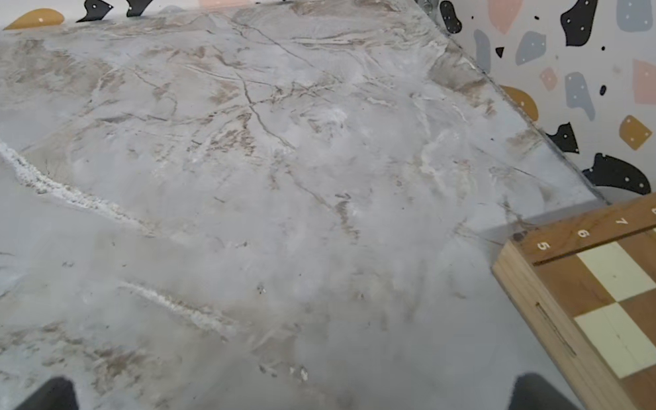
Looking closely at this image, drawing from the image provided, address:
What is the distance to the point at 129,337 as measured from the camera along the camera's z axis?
0.719ft

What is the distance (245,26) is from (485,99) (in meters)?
0.225

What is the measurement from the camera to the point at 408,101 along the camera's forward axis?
351mm

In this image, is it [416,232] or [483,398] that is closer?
[483,398]

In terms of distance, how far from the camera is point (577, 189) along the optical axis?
12.02 inches

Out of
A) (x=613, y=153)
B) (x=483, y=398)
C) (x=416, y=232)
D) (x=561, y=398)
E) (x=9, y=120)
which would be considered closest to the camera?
(x=561, y=398)

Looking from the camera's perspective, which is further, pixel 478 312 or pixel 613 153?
pixel 613 153

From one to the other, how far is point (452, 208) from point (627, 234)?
8.8 cm

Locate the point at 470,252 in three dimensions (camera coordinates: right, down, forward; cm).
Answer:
(8.1, 2.3, 26.8)

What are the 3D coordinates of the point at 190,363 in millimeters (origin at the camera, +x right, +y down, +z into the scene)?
(-66, 68, 215)

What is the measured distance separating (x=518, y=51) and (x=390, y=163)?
0.207 meters

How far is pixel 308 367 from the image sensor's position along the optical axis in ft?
0.720

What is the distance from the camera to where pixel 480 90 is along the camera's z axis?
0.367 meters

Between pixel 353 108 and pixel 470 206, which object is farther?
pixel 353 108

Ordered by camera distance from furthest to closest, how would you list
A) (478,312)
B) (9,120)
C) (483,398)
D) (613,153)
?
(613,153)
(9,120)
(478,312)
(483,398)

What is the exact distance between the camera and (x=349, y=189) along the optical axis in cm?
29.0

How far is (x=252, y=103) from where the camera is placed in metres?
0.336

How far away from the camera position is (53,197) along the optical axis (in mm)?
266

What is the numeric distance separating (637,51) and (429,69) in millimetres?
144

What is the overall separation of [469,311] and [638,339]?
0.070m

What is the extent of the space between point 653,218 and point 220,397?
0.237m

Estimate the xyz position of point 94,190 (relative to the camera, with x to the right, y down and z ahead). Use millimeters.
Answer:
(-148, -9, 271)

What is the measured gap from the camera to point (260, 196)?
0.280 metres
